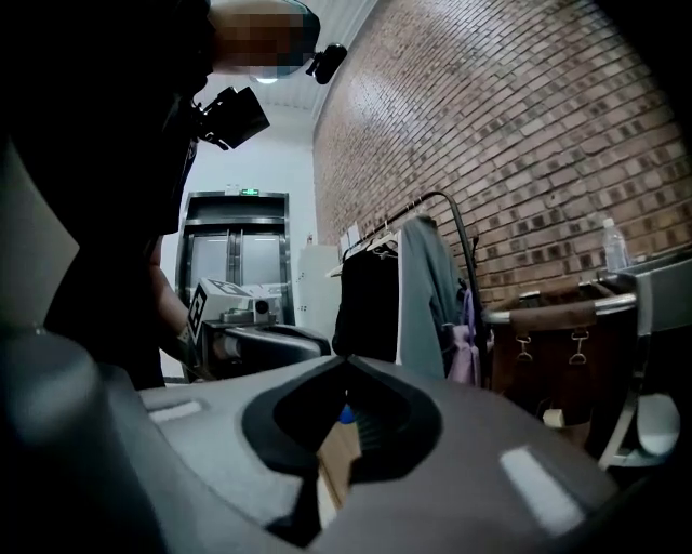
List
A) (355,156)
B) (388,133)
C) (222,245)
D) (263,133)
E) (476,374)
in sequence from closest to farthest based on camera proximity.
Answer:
(476,374), (388,133), (355,156), (222,245), (263,133)

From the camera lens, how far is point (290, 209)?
2779 millimetres

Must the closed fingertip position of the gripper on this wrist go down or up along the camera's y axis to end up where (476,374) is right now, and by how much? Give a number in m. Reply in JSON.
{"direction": "down", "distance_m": 0.249}

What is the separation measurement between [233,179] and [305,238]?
1870 mm

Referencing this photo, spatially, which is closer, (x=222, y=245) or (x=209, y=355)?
(x=209, y=355)

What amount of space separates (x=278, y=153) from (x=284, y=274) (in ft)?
8.66

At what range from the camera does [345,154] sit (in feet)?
5.73

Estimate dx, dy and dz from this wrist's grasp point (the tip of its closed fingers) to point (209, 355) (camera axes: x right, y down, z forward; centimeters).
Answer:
(-14.3, 3.2, 2.9)

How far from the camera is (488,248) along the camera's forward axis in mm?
576

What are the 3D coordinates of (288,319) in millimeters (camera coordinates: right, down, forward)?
(-972, 703, 2528)

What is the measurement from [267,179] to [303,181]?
2.302 feet

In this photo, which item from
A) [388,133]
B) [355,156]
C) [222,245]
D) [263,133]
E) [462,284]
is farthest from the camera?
[263,133]

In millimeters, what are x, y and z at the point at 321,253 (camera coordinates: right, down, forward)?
(-325, -285, 2001)

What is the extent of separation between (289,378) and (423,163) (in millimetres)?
1166

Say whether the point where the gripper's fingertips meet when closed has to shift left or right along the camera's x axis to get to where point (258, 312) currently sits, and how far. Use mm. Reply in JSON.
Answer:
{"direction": "left", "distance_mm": 108}

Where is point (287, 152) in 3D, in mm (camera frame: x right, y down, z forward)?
(-1320, -2711, 2929)

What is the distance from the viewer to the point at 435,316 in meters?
0.46

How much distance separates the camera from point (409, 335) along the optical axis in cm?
43.1

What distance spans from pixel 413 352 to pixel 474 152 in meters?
0.91

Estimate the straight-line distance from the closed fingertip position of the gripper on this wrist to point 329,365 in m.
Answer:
0.01

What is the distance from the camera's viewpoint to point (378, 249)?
2.673 ft

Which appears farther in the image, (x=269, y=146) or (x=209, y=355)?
(x=269, y=146)

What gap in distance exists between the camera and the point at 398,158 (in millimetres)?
1009

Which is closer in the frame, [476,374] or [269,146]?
[476,374]

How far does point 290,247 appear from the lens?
2.69 m

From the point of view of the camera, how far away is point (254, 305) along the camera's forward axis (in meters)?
0.19

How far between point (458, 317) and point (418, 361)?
0.37 metres
